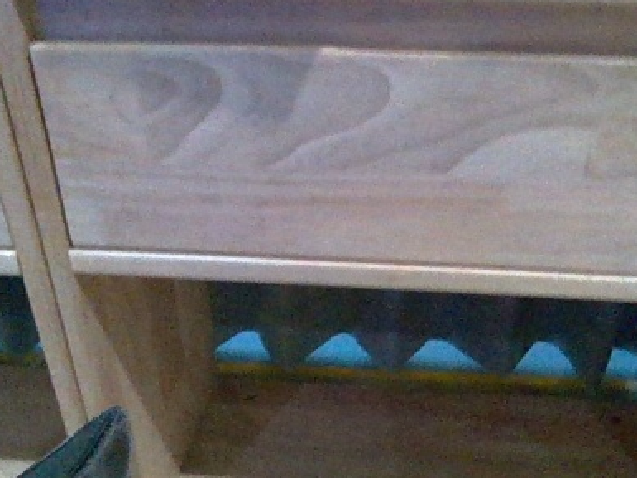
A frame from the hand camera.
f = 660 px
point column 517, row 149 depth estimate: 0.37 meters
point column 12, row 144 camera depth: 0.41 meters
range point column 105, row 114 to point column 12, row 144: 0.06 meters
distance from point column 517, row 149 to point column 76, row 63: 0.25 meters
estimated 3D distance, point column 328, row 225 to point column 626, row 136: 0.18 meters
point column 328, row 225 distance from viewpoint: 0.41 meters
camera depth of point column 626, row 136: 0.36 meters
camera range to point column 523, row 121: 0.37 meters
